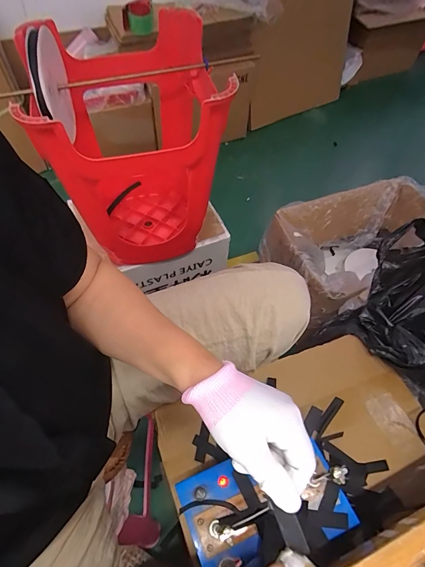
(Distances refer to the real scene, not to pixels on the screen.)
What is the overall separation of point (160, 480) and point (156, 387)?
0.573 meters

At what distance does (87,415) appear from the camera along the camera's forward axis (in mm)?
322

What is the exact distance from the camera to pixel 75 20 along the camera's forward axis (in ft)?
4.598

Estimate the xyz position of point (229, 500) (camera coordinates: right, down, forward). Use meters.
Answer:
(0.018, 0.243, 0.349)

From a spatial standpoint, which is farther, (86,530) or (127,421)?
(127,421)

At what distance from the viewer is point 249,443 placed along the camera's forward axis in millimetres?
251

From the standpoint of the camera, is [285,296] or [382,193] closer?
[285,296]

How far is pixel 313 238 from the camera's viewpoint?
3.505ft

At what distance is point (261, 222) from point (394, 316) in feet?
4.876

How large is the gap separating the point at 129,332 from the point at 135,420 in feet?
0.721

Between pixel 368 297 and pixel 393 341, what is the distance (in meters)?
0.135

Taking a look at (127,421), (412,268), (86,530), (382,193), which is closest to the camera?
(86,530)

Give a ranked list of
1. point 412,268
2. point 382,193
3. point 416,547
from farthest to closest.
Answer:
1. point 382,193
2. point 412,268
3. point 416,547

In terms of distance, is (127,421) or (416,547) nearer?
(416,547)

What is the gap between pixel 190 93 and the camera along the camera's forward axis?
0.776m

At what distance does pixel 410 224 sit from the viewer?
726mm

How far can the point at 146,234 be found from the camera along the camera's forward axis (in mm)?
958

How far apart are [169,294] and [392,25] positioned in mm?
2134

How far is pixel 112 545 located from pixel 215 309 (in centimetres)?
34.6

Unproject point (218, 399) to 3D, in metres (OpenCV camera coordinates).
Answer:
(0.004, 0.094, 0.259)

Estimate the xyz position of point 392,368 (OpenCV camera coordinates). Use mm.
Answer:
(316, 152, 579)

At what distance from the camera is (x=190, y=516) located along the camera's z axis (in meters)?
0.339

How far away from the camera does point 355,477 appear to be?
0.473 meters
